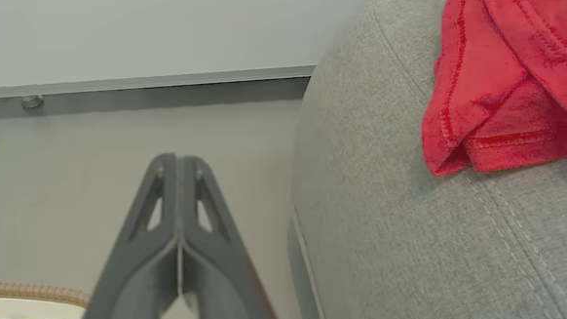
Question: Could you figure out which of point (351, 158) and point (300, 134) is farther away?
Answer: Point (300, 134).

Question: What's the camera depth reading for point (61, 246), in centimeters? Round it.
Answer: 58 cm.

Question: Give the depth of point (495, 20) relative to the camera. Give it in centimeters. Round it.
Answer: 27 cm.

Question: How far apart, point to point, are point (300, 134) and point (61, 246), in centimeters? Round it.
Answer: 35 cm.

